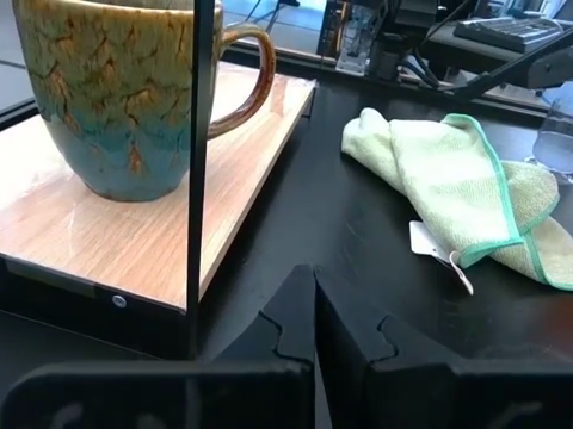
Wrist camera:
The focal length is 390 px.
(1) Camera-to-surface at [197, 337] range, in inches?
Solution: The surface at [197, 337] sits about 8.7 inches away.
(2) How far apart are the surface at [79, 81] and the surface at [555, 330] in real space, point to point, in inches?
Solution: 13.1 inches
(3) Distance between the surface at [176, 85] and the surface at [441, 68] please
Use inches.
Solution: ~36.2 inches
